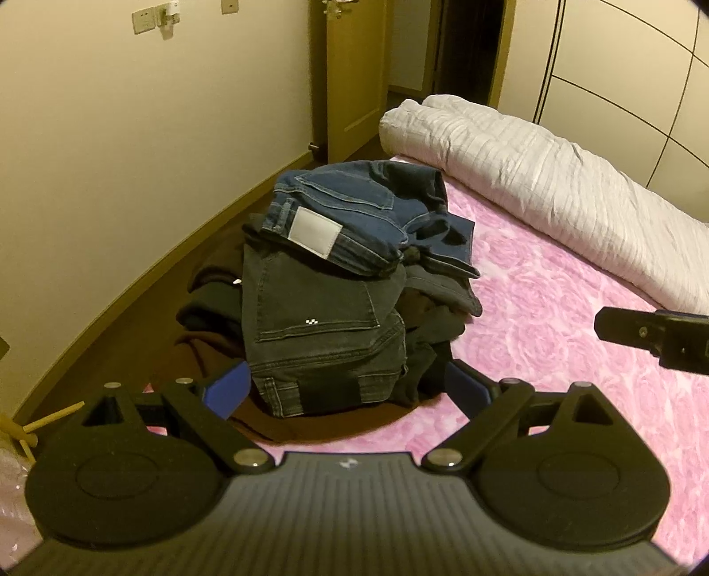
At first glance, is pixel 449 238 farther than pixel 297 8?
No

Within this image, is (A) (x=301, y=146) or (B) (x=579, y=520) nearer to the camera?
(B) (x=579, y=520)

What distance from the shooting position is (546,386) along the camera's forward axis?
1.539 ft

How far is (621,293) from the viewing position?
60.4 centimetres

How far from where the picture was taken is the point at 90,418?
6.4 centimetres

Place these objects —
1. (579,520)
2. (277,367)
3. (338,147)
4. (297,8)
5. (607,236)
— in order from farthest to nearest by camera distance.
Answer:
(338,147) > (297,8) > (607,236) > (277,367) > (579,520)

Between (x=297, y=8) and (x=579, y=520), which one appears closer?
(x=579, y=520)

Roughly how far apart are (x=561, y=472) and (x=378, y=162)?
23.15 inches

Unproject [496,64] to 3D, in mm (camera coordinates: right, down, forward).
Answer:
(811, -1281, 1440)

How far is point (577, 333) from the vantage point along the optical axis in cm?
53.8

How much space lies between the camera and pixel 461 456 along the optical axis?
2.41 inches

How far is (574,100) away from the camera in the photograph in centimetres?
130.1

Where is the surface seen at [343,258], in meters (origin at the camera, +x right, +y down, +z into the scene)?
(-0.012, -0.038, 0.398)

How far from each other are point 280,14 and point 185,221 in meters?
0.951

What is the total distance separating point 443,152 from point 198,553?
2.727 ft

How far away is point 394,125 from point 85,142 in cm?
90.4

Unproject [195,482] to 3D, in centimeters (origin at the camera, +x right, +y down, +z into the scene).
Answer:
(-2.9, 3.6, 5.0)

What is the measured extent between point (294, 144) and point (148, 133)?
786 mm

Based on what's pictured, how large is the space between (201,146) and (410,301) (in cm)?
105.5

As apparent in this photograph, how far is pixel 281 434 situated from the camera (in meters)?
0.383

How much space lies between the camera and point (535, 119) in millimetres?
1545

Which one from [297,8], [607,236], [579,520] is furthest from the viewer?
[297,8]

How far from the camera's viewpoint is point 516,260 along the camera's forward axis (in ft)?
2.108
